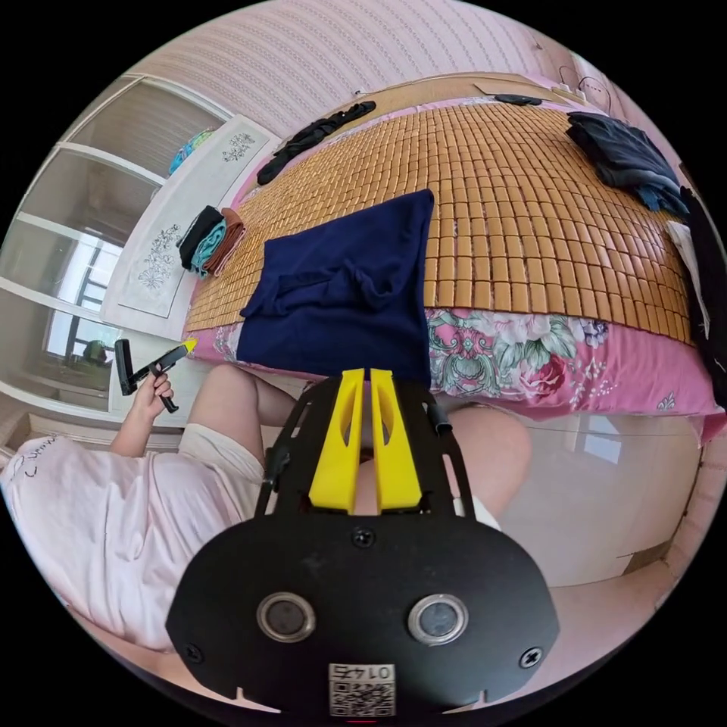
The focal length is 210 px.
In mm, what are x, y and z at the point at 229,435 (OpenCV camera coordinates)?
(-306, 148, 426)

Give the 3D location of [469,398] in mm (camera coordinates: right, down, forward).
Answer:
(156, 40, 282)

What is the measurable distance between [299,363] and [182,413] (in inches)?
58.40

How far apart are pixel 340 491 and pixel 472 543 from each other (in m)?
0.04

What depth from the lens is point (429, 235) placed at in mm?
307

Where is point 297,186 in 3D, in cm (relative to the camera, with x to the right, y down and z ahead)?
(-25.2, -72.6, 63.1)

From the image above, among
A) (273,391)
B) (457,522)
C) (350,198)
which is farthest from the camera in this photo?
(273,391)

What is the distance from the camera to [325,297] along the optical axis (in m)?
0.37

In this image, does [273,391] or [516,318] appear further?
[273,391]

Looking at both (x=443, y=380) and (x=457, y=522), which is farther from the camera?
(x=443, y=380)

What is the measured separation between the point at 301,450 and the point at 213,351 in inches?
33.12

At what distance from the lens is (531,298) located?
0.22 m

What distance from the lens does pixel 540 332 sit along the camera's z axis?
21.2 centimetres

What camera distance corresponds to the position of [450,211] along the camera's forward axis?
29.4 centimetres

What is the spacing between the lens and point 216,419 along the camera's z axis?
1.452ft

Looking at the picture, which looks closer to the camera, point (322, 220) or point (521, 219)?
point (521, 219)

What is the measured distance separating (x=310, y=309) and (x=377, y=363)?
0.605ft

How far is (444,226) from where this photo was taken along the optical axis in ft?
0.97

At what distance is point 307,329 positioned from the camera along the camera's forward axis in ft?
1.29

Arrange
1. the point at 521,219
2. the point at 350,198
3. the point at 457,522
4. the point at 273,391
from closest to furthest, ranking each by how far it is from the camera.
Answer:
1. the point at 457,522
2. the point at 521,219
3. the point at 350,198
4. the point at 273,391

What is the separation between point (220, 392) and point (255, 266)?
0.42m

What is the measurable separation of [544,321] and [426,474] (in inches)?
10.93

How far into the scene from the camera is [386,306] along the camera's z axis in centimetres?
30.4
